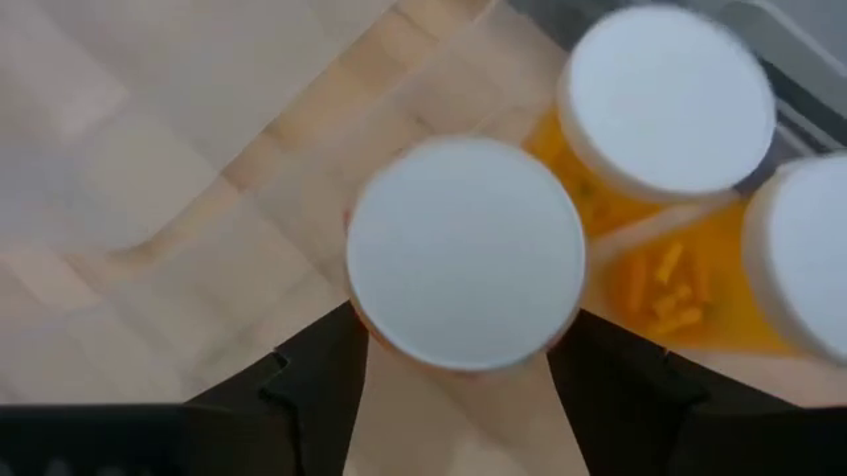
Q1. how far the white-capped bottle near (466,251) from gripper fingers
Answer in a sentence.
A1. Distance is 43 millimetres.

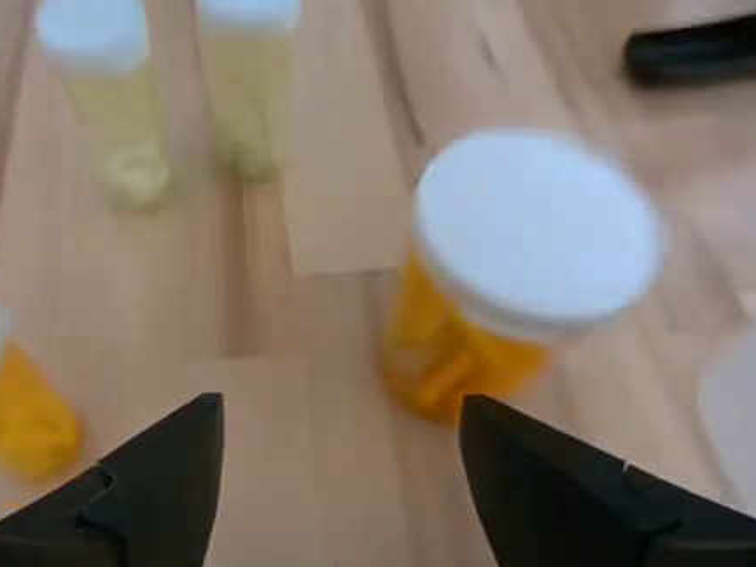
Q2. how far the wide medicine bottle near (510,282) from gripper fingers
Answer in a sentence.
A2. Distance is 38 millimetres.

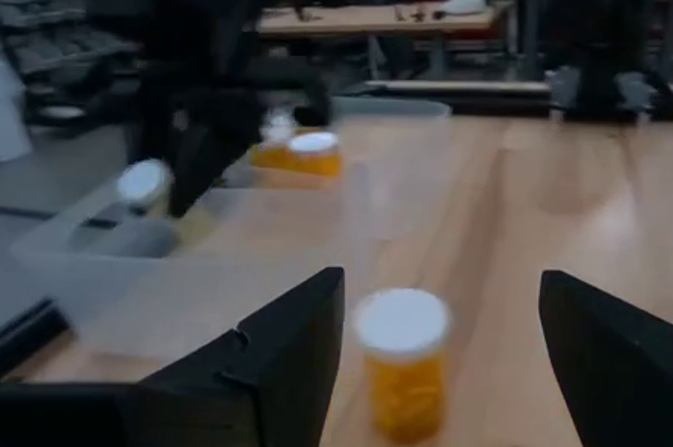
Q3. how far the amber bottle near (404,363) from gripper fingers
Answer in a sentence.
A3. Distance is 118 millimetres.

